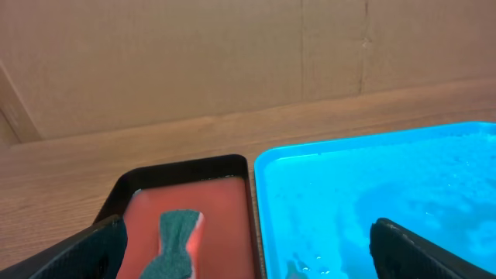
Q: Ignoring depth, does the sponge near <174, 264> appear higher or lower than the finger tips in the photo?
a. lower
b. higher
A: a.
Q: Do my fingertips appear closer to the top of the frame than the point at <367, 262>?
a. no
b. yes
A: b.
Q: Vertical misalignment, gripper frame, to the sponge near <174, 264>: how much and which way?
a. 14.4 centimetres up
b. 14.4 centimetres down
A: b.
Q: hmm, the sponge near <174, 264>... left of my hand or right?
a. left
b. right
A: a.
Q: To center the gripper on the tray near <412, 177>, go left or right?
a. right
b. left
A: a.
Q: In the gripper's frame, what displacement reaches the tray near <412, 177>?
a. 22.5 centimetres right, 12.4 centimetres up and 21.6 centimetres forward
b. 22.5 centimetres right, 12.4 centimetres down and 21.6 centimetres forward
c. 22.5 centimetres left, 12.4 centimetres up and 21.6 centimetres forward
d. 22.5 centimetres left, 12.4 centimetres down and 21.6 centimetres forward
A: b.
